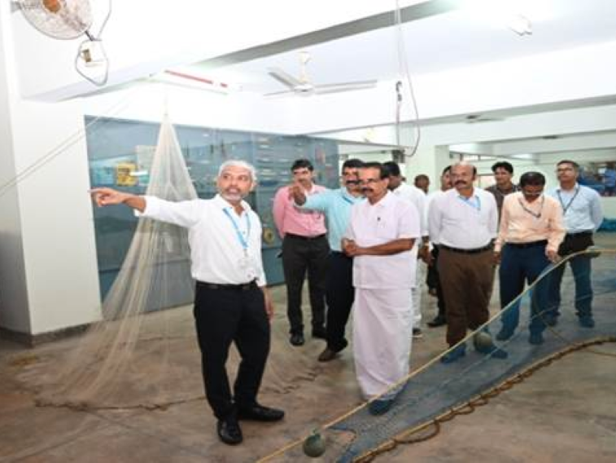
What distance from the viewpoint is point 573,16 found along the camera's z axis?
4229mm

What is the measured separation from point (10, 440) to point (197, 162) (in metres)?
3.93

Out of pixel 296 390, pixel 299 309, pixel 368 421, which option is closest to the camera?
pixel 368 421

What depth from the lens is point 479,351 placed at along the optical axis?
3019mm

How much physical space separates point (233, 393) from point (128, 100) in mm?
3844

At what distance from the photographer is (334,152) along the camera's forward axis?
8.43 meters

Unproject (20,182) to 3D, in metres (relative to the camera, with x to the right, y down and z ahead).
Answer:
(-2.39, -0.40, 4.51)

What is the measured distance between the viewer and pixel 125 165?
18.4 feet

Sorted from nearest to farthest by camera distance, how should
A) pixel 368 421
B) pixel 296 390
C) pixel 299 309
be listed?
1. pixel 368 421
2. pixel 296 390
3. pixel 299 309

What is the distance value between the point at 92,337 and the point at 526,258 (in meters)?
2.99

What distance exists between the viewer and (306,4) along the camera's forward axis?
2.82m

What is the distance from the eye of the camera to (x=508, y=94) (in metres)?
5.78

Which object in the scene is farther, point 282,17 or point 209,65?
point 209,65

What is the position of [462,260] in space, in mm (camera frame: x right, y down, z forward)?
(1032, 193, 3475)

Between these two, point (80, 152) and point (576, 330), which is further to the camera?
point (80, 152)

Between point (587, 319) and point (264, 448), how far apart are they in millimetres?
2478

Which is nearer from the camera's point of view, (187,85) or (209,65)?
(209,65)

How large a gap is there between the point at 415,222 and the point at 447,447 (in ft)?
3.72

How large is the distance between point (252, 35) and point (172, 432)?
2.21 m

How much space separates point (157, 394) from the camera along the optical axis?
3.31 metres

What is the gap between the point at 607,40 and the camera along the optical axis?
497 cm

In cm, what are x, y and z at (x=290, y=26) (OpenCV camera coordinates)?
(-10, -112, 289)

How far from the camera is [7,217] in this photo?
15.2 feet
